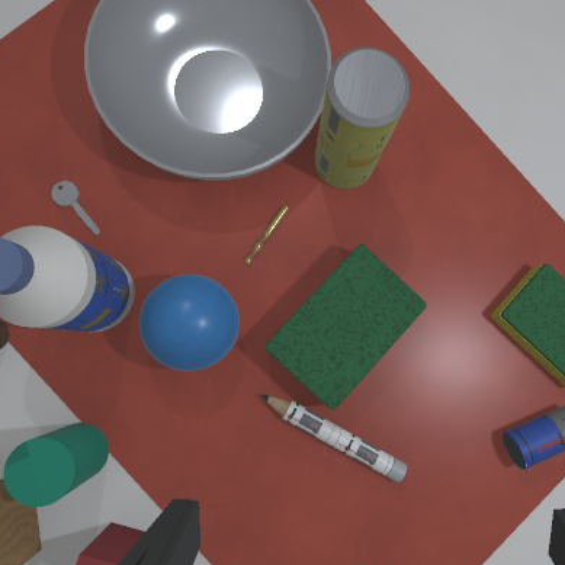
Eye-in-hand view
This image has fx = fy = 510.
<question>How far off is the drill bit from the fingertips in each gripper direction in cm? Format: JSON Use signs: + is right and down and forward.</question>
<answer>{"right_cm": -7.0, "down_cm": -4.6, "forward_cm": 32.8}</answer>
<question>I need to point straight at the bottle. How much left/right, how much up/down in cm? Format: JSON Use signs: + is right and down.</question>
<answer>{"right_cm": -17.9, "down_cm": -2.8}</answer>
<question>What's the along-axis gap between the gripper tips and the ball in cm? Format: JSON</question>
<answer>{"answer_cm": 23.4}</answer>
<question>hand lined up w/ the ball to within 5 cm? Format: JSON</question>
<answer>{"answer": false}</answer>
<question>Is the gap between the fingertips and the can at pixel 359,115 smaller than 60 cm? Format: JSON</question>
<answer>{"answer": true}</answer>
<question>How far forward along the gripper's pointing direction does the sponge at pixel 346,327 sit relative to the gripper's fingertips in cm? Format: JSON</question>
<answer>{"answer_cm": 27.8}</answer>
